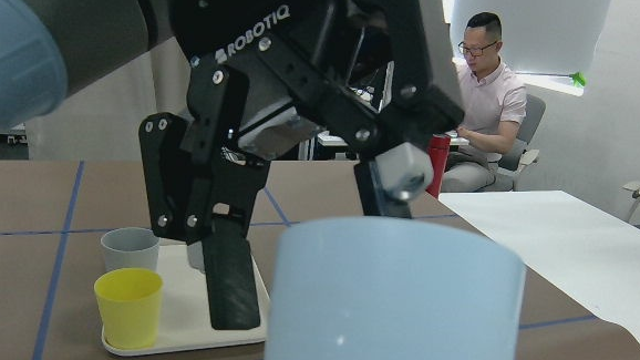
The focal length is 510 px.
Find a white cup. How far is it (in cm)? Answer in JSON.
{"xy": [130, 247], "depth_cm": 73.8}
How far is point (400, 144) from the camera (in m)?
0.18
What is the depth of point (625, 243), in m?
1.37
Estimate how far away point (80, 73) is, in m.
0.23
